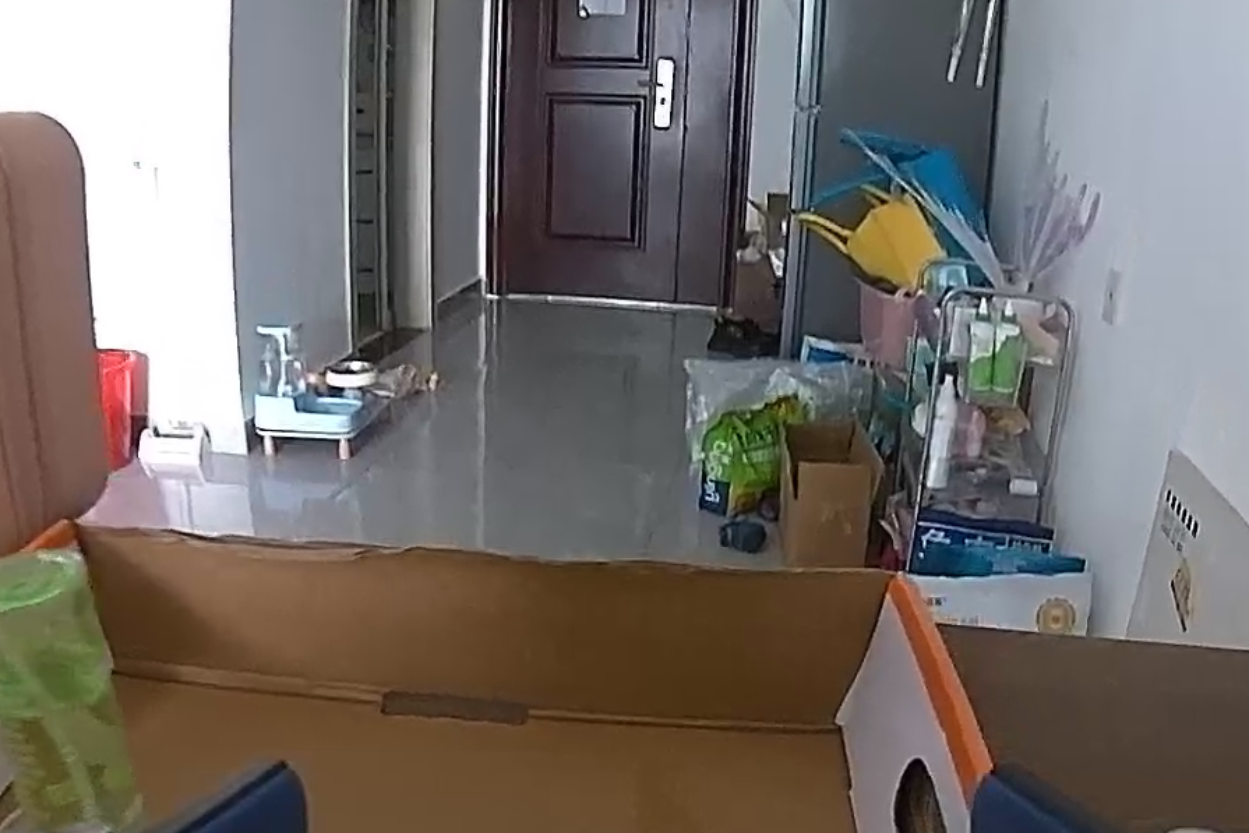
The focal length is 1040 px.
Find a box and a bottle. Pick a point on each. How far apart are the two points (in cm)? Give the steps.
Box: pixel (829, 468), depth ≈ 212.1 cm
Bottle: pixel (30, 613), depth ≈ 19.9 cm
Gap in the image plane ≈ 53.7 cm
Depth gap = 212.1 − 19.9 = 192.2 cm
Straight-line distance = √(gap in the image plane² + depth gap²) = √(53.7² + 192.2²) = 199.6 cm
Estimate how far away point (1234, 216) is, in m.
1.117
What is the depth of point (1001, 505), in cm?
190.2
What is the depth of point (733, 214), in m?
4.495
